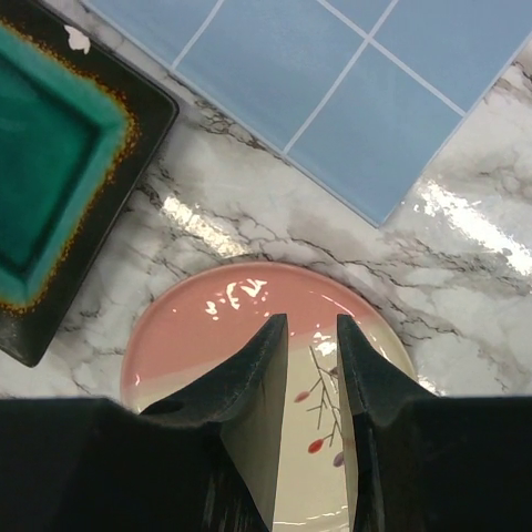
Input: From where this photo was taken, how far away is the teal plate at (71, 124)?
Output: about 26.4 centimetres
Input: Say whether the arm needs to shift left or right to align with the teal plate.
Output: left
